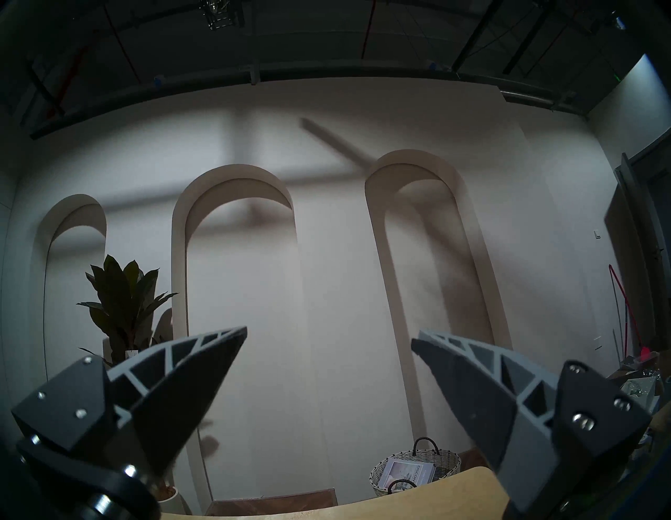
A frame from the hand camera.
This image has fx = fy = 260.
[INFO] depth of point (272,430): 148 cm
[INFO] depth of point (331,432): 135 cm
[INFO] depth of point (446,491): 33 cm
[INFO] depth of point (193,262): 170 cm
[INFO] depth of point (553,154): 229 cm
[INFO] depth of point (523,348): 153 cm
